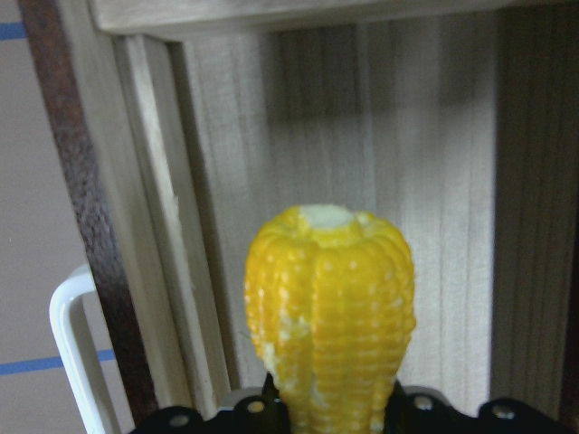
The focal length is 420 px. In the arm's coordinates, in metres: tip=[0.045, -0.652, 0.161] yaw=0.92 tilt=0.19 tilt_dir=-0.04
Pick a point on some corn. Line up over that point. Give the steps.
Corn: pixel (330, 268)
Spot straight below the gripper: (309, 317)
Offset right in the image ≈ -0.006 m (measured in the arm's xy plane; from this camera angle, the point appears right of the landing spot)
Offset up in the image ≈ 0.058 m
Image right, in the arm's axes = (cos(yaw), sin(yaw)) = (cos(0.92), sin(0.92)) = (0.606, 0.796)
Image up, in the arm's axes = (-sin(yaw), cos(yaw)) = (-0.796, 0.606)
Move = offset right * image right + offset up * image up = -0.006 * (0.606, 0.796) + 0.058 * (-0.796, 0.606) = (-0.050, 0.030) m
New position = tip + move = (0.045, -0.652) + (-0.050, 0.030) = (-0.005, -0.622) m
Length of the move = sqrt((-0.050)^2 + 0.030^2) = 0.058 m
Already lined up (within 0.02 m)? 0.058 >= 0.02, so no
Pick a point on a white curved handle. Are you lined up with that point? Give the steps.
White curved handle: pixel (71, 332)
Spot straight below the gripper: (309, 317)
Offset right in the image ≈ -0.093 m
Offset up in the image ≈ 0.020 m (measured in the arm's xy plane; from this camera angle, the point appears below the landing spot)
Image right, in the arm's axes = (cos(yaw), sin(yaw)) = (cos(0.92), sin(0.92)) = (0.606, 0.796)
Image up, in the arm's axes = (-sin(yaw), cos(yaw)) = (-0.796, 0.606)
Move = offset right * image right + offset up * image up = -0.093 * (0.606, 0.796) + 0.020 * (-0.796, 0.606) = (-0.072, -0.062) m
New position = tip + move = (0.045, -0.652) + (-0.072, -0.062) = (-0.027, -0.714) m
Length of the move = sqrt((-0.072)^2 + (-0.062)^2) = 0.095 m
Lined up (within 0.02 m)? 0.095 >= 0.02, so no
